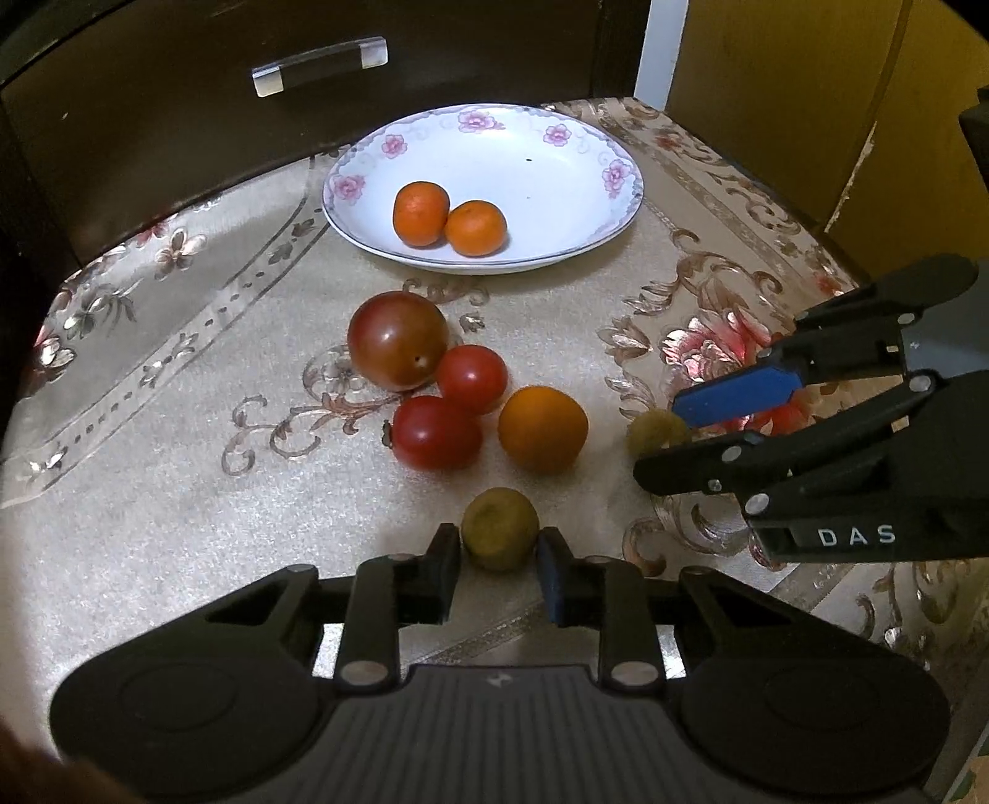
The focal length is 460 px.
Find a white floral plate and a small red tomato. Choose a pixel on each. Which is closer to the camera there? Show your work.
White floral plate: pixel (564, 185), depth ≈ 25.4 cm
Small red tomato: pixel (471, 375), depth ≈ 17.3 cm
Comparison: 17.3 < 25.4
Answer: small red tomato
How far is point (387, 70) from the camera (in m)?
0.239
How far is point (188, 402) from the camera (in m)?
0.186
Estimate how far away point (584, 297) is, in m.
0.221
